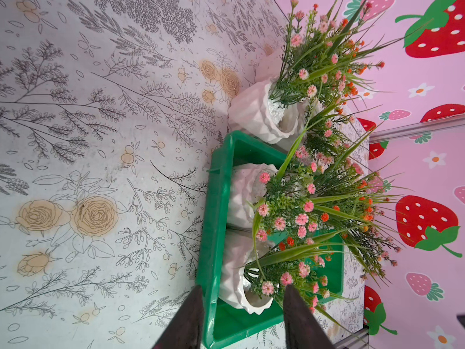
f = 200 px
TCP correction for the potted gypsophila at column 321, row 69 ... 0.082 m to the right, 0.092 m up.
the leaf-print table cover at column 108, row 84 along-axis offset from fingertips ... 0.174 m.
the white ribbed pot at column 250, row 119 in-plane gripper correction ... 0.005 m to the right, 0.032 m up.
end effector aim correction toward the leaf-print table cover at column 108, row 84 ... 0.152 m to the left, 0.079 m up.
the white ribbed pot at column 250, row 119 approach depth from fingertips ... 0.233 m.
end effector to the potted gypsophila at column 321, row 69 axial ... 0.180 m.
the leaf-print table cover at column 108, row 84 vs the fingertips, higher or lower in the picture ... Higher.
